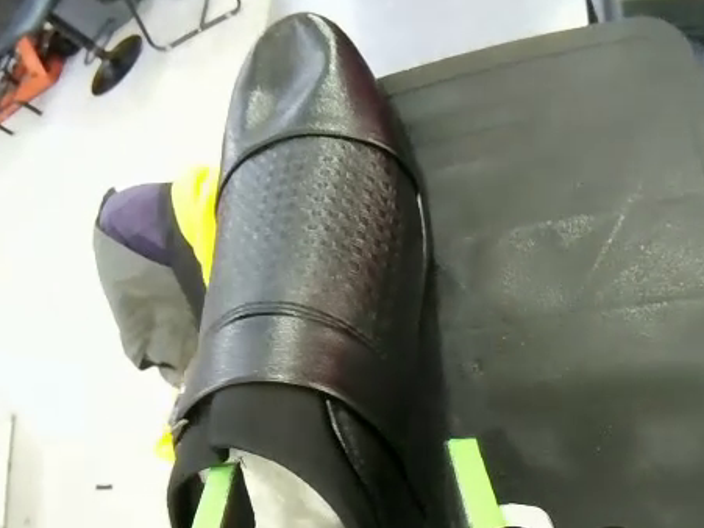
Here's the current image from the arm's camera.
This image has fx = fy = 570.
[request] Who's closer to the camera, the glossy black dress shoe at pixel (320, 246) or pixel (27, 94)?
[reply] glossy black dress shoe at pixel (320, 246)
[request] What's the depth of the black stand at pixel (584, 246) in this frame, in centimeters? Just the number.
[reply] 19.1
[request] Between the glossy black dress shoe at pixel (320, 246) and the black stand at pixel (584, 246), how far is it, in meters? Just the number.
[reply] 0.095
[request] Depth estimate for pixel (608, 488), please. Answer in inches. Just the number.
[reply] 6.9
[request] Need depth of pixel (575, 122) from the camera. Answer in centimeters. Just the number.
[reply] 19.7
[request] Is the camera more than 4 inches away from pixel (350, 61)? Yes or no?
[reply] Yes.
